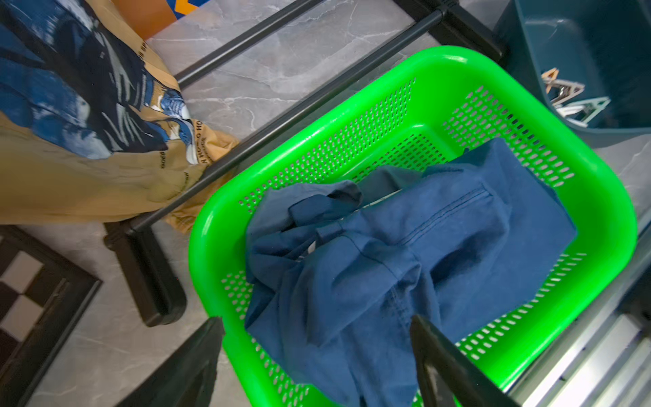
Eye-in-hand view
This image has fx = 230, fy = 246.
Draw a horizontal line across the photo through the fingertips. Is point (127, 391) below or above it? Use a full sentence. Point (127, 391) appears below the fingertips in the photo.
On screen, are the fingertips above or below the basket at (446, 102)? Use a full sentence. In the photo, the fingertips are below the basket at (446, 102).
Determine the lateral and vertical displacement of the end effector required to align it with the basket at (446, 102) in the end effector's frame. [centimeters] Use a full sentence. The alignment correction needed for the basket at (446, 102) in the end effector's frame is 16.7 centimeters to the right and 6.0 centimeters up.
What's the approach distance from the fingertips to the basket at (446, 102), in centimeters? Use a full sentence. Moving straight along its axis, the tool tip reaches the level of the basket at (446, 102) after 25.7 centimeters.
